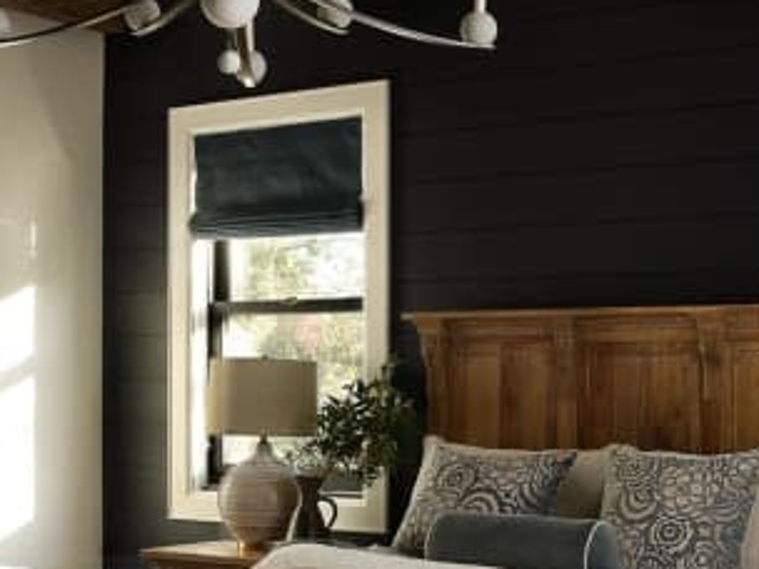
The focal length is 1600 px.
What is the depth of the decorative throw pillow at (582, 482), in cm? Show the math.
Edge pixels: (588, 449), (576, 518)
Actual size ≈ 21.5 cm
Size in pixels = √((588 - 576)² + (518 - 449)²) = 70 px
Distance from the camera = focal length · actual size / size in pixels = 1600 · 21.5 / 70 = 491.4 cm
